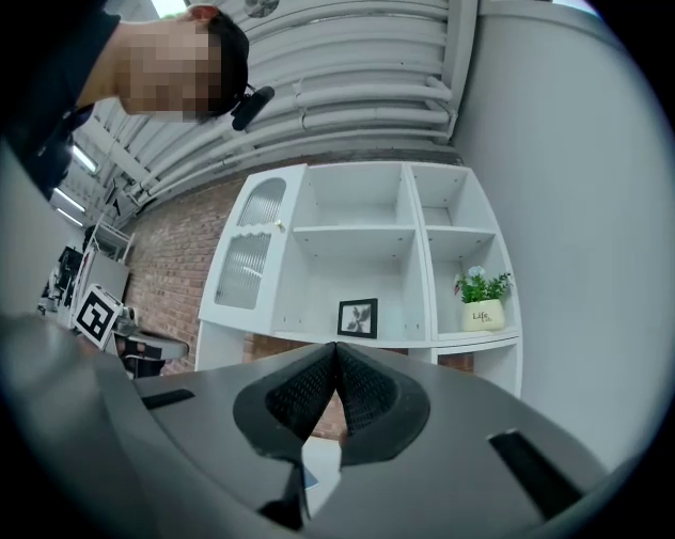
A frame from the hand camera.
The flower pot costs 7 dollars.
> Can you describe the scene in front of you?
My gripper is facing a white shelving unit with an open set of compartments and a door with ribbed panes on the left. A framed picture and a potted plant sit in the compartments, with a brick wall behind and white pipes along the ceiling. A person is leaning in at the upper left, and some equipment stands in the background.
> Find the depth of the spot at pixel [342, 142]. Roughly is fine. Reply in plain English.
Its depth is about 103 centimeters.
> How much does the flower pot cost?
7 dollars
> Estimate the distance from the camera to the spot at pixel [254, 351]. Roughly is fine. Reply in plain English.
I'd say 68 centimeters.
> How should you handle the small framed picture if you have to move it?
Grip it gently by its dark frame, keep it upright, and avoid pressing on the picture's front.
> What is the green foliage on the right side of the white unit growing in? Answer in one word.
Pot
